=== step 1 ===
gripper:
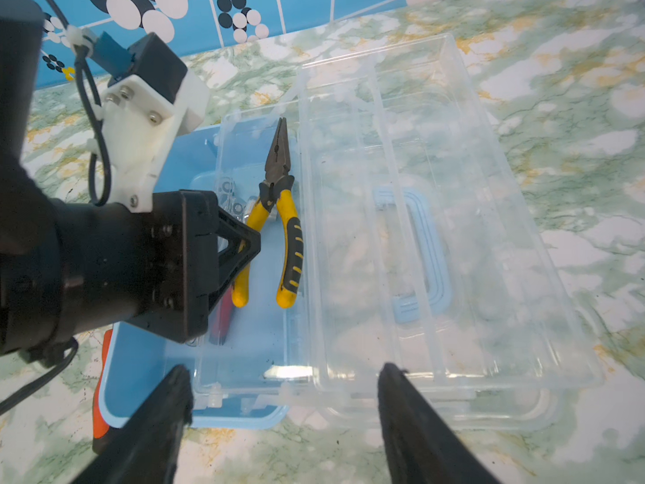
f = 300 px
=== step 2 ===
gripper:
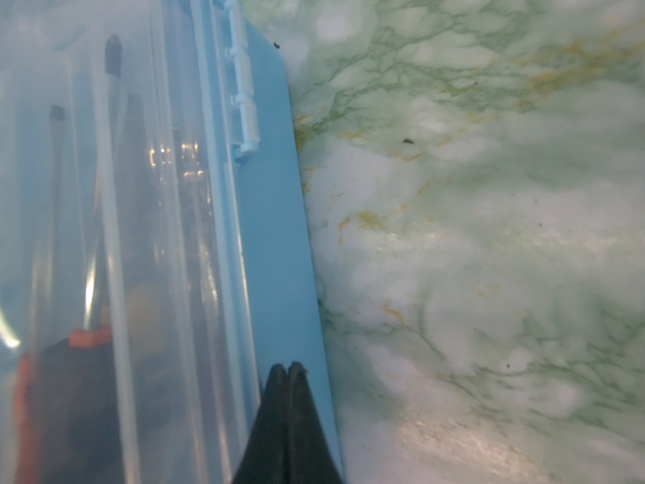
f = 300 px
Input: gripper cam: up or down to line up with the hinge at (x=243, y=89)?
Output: Nudge it up.
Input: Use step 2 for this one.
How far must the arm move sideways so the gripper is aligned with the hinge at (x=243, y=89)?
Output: Probably 0.4 inches left.
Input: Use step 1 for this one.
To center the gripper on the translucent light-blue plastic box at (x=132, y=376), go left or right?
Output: Left, no doubt.
